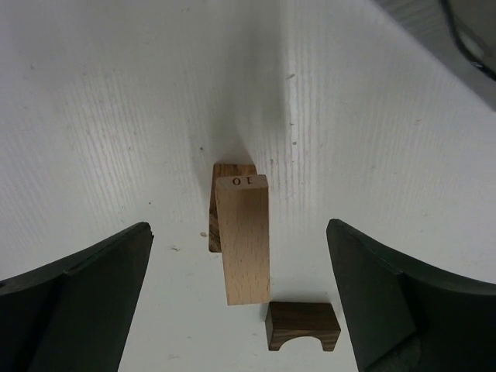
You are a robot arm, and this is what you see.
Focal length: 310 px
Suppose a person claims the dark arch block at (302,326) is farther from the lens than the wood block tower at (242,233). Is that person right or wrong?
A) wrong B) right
B
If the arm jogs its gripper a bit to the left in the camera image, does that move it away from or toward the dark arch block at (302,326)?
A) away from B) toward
A
